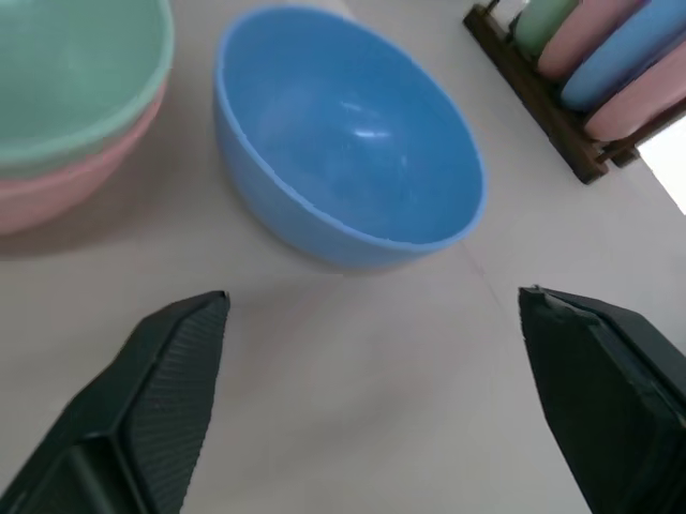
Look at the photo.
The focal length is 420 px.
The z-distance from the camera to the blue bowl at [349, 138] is 9.3 in.
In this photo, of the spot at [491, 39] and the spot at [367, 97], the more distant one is the spot at [491, 39].
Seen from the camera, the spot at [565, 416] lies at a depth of 3.1 in.
